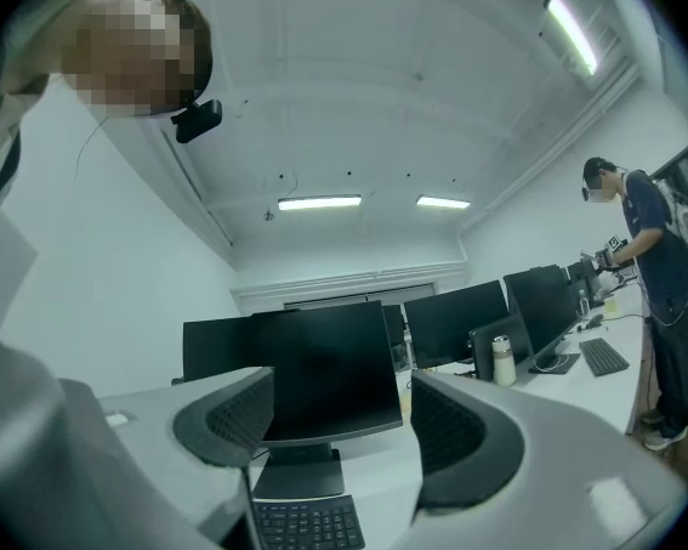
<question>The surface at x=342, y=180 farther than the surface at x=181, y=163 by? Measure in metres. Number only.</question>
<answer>1.15</answer>
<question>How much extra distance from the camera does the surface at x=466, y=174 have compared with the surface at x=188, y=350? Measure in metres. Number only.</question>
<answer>2.57</answer>
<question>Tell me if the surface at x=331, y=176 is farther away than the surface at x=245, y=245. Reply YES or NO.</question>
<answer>NO</answer>
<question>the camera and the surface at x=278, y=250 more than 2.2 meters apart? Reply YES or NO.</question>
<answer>YES</answer>
